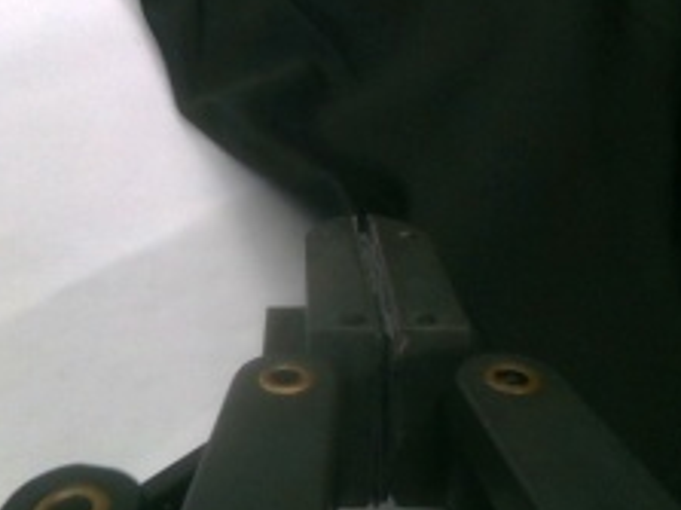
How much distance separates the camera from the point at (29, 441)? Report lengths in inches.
4.3 inches.
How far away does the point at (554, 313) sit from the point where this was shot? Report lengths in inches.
5.7 inches.
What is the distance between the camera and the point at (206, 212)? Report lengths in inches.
5.4 inches.
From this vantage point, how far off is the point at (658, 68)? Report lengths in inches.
7.8 inches.
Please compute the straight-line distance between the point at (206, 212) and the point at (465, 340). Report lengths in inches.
3.0 inches.
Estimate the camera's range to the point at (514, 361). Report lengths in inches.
3.0 inches.
